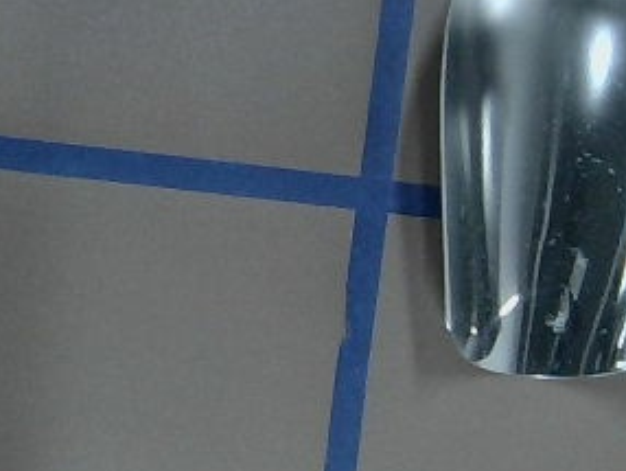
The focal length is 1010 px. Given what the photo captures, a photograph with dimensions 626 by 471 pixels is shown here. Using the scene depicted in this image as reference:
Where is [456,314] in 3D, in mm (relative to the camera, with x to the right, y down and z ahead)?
(41, 23, 303)

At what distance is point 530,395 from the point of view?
12.70 inches

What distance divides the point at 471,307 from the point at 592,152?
5.3 centimetres

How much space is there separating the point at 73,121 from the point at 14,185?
0.086 ft

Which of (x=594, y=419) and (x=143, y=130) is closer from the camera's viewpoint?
(x=143, y=130)

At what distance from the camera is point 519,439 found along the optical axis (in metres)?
0.321

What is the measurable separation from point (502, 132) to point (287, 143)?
6.2cm

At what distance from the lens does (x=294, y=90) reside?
312 millimetres

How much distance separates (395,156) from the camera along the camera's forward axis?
317 millimetres

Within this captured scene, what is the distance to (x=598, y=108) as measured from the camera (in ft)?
0.954

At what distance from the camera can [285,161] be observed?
0.311 m

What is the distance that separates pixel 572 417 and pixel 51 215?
171 millimetres

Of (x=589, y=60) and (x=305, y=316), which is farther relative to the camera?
(x=305, y=316)

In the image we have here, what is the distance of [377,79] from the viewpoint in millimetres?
316

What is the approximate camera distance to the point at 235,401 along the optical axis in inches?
12.05

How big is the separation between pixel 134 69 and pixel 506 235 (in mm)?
119

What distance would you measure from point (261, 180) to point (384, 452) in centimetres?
9.1

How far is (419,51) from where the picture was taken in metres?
0.319

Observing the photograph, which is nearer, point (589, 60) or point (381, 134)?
point (589, 60)

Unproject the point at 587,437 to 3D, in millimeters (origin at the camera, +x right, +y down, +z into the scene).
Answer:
(84, 62, 325)

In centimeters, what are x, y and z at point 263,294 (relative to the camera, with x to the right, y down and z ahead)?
(-1.5, 1.8, 30.9)
